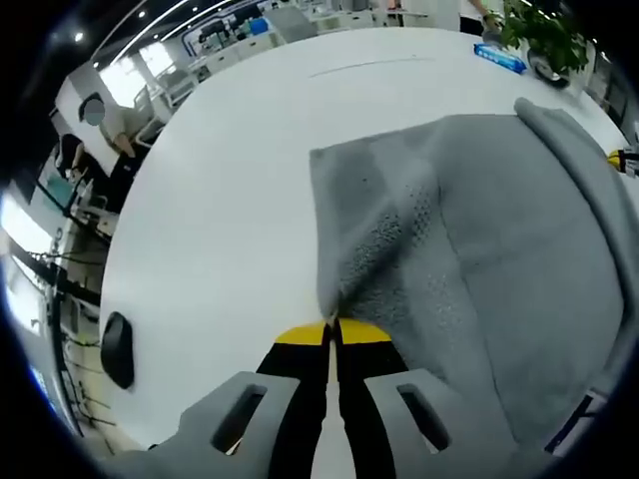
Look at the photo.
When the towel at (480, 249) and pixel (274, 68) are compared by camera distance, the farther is pixel (274, 68).
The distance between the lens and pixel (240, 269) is 16.2 cm.
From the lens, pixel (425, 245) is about 13.8 cm away.
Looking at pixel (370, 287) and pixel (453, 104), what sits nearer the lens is pixel (370, 287).
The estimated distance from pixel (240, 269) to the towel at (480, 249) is 18.8 cm.
